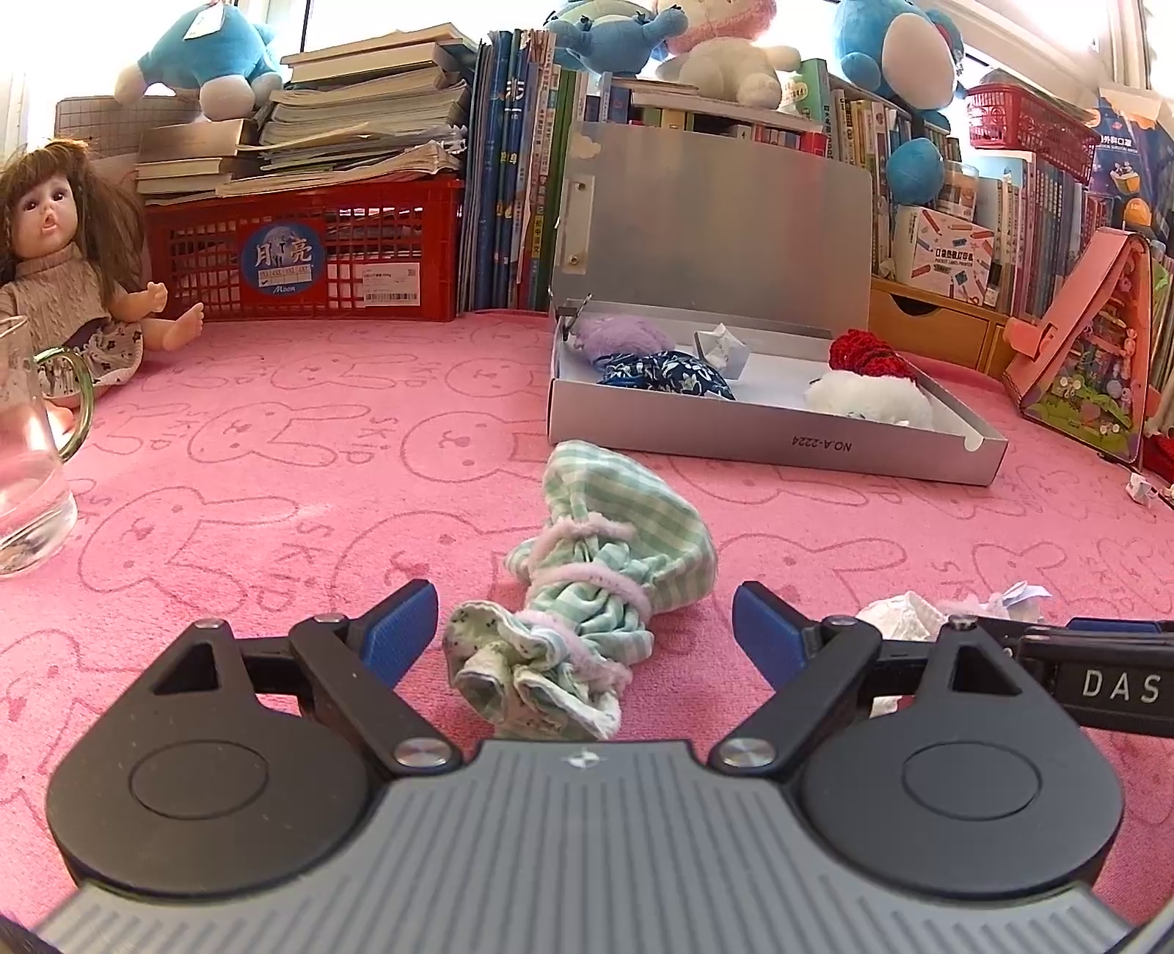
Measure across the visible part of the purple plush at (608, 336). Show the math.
Actual size ~ 6.2 cm
Endpoints: (575, 340), (661, 330)
Size in the image = sqrt((661 - 575)**2 + (340 - 330)**2) = 87 px
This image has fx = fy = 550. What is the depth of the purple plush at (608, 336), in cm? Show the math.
Depth = focal length * actual size / size in the image = 550 * 6.2 / 87 = 39.2 cm
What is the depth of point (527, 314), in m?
0.52
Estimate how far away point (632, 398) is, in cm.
27.0
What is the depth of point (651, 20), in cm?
44.2
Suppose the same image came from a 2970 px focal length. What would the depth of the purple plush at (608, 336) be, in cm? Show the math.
Depth = focal length * actual size / size in the image = 2970 * 6.2 / 87 = 211.7 cm
